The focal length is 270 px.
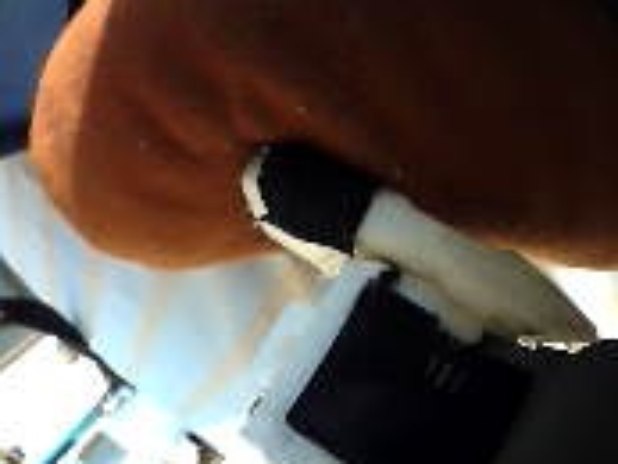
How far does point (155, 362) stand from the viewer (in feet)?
0.618

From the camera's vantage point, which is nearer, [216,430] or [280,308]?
[280,308]

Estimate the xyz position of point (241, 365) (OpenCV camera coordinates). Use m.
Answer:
(-0.041, 0.087, 0.160)

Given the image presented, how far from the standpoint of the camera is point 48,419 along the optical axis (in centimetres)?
147.9

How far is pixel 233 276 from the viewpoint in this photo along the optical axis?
138 millimetres

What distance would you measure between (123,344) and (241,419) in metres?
0.131

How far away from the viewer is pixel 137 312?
17.0 centimetres

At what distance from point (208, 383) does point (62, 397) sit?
338.9cm

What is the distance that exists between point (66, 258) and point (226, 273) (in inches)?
6.57

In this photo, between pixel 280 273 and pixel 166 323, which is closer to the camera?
pixel 280 273

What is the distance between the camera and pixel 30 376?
1.616 meters

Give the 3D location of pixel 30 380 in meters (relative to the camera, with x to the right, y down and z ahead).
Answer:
(-2.949, 1.482, 1.591)

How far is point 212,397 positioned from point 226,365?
2.02 inches

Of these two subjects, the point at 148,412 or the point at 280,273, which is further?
the point at 148,412

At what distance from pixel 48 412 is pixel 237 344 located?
3.441m

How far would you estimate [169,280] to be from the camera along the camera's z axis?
15.1 centimetres

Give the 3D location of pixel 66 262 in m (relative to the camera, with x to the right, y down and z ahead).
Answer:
(-0.208, 0.016, 0.175)

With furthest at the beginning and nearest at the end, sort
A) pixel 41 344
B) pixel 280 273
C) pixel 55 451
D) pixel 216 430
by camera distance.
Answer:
1. pixel 41 344
2. pixel 55 451
3. pixel 216 430
4. pixel 280 273

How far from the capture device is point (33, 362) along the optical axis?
5.703ft

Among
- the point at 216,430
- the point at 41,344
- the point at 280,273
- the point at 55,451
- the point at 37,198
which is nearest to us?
the point at 280,273

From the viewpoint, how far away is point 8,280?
1.969 m

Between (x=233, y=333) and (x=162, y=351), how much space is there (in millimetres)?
82

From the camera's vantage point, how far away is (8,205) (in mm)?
174
